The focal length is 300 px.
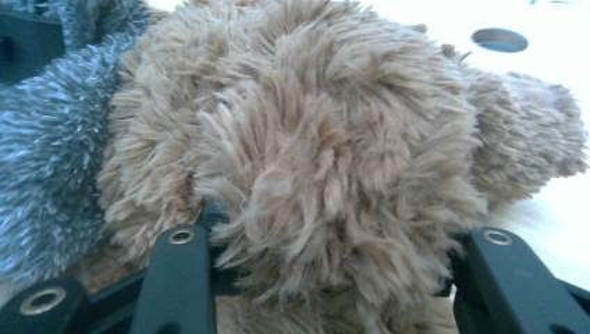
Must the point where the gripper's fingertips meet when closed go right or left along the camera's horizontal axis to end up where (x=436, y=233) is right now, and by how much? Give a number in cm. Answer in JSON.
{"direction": "right", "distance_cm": 2.5}

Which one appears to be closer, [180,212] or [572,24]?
[180,212]

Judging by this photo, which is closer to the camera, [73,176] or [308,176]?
[308,176]

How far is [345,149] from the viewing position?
0.245ft

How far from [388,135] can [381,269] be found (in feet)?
0.103

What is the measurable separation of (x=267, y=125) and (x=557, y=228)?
167mm

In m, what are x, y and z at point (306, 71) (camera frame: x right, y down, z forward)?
(0.003, -0.025, 0.080)

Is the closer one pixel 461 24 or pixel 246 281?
pixel 246 281

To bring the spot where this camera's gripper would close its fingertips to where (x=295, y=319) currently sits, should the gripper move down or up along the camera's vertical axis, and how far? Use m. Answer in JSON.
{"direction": "down", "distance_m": 0.033}

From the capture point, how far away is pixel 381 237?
0.071 meters

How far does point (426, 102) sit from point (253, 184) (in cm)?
4.7

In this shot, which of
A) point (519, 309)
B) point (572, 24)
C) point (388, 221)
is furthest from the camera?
point (572, 24)

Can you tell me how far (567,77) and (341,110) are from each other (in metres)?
0.263

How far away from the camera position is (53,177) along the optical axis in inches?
4.15

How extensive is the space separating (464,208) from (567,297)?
0.024m

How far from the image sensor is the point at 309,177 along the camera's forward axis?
0.075m

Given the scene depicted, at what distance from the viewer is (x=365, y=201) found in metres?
0.073

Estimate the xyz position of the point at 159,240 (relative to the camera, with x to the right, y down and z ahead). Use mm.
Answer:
(-33, 18, 73)

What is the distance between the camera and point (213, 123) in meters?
0.083

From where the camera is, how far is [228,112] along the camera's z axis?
0.273 feet

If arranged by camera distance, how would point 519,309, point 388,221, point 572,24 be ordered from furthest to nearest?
point 572,24, point 388,221, point 519,309

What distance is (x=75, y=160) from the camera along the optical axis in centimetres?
11.2

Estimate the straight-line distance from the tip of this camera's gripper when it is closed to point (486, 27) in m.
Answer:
0.297

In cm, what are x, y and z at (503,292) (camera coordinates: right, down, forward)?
(3.8, 2.3, 5.5)

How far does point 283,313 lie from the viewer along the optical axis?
0.258ft

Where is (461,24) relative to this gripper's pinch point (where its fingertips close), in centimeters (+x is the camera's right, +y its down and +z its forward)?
(16.1, -15.2, 19.3)
